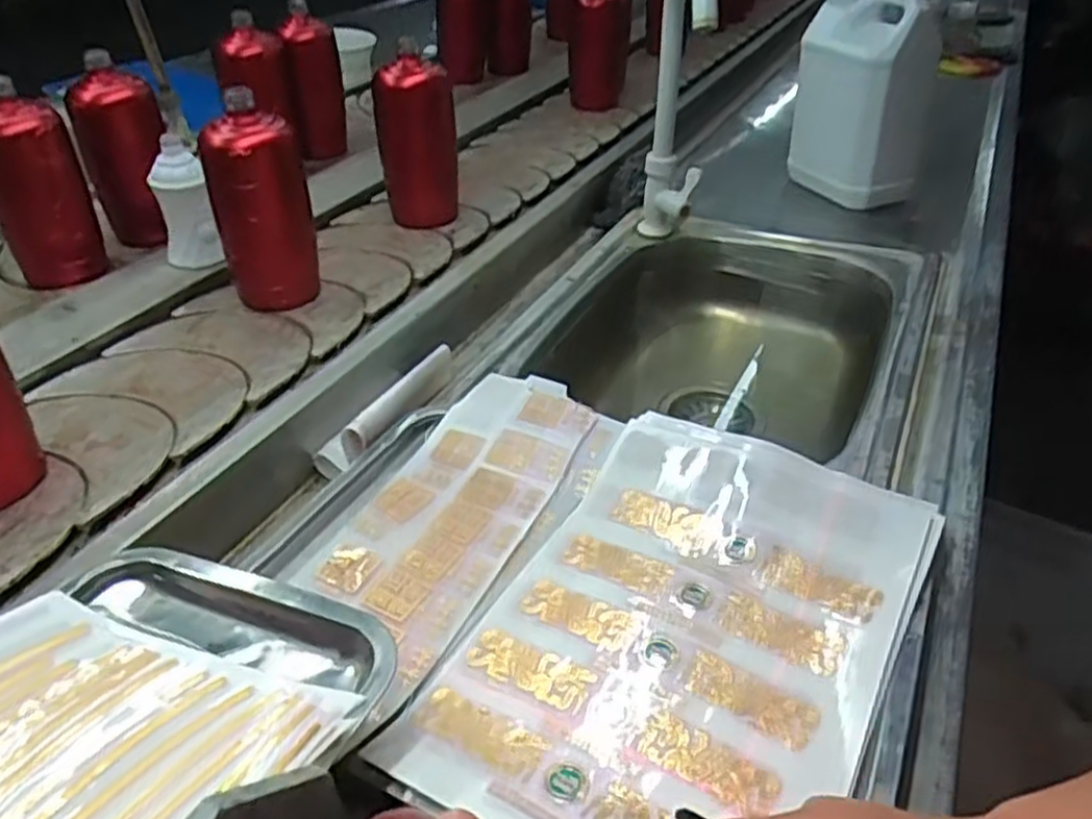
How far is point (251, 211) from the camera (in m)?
0.68
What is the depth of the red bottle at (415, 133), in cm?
86.6
